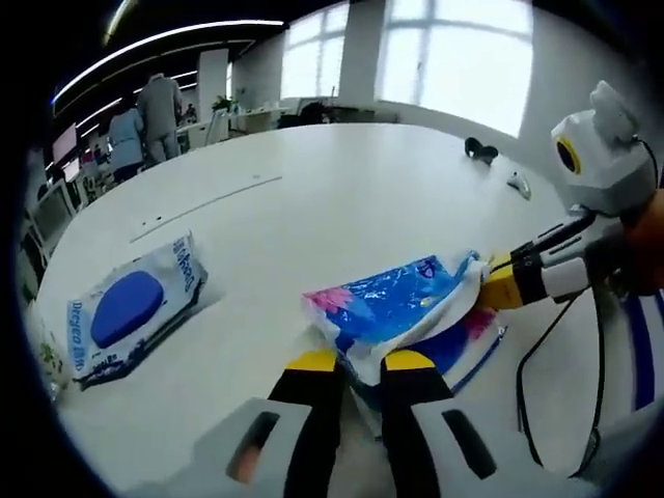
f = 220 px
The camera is 5.7 inches above the table.
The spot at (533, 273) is 3.0 inches above the table.
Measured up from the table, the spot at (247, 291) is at 0.0 inches.
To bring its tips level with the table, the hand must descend 1.0 inches.
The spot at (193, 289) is 0.7 inches above the table.
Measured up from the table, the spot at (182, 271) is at 0.6 inches.
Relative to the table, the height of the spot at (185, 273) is 0.6 inches.
